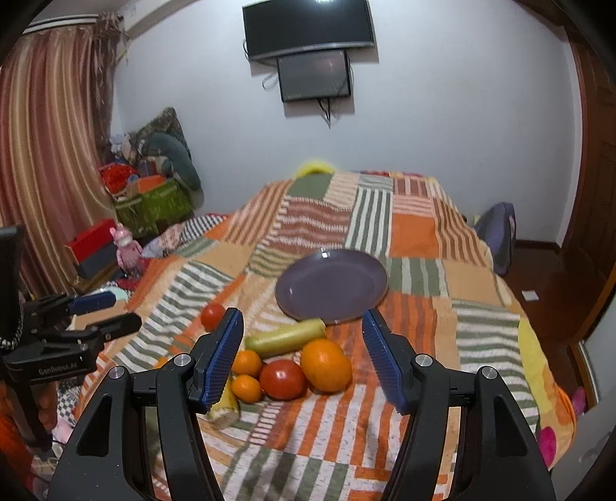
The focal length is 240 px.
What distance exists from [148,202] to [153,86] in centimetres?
97.4

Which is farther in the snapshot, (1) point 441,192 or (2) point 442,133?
(2) point 442,133

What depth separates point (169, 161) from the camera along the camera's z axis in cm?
137.0

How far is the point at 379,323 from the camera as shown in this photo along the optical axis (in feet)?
0.304

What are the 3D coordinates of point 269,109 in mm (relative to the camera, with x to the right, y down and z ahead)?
(-189, -882, 1241)

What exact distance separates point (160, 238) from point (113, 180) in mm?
786

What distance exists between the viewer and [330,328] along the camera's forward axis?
325 millimetres

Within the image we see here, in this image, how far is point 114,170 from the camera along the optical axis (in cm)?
126.0

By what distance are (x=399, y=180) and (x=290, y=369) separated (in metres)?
0.671

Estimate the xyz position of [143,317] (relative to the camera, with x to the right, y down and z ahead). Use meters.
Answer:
(-0.305, 0.121, 0.378)

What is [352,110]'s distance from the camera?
115.2 centimetres

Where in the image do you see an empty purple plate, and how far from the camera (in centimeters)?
(330, 285), 40.8 centimeters

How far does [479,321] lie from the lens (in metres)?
0.271

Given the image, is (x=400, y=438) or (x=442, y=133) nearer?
(x=400, y=438)

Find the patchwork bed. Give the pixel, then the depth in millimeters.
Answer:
(415, 239), 491 millimeters

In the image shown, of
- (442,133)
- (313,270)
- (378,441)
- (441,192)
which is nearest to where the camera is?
(378,441)

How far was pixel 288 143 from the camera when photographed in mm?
1343

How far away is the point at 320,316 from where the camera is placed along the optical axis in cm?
34.8

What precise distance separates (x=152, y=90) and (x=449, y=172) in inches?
86.49
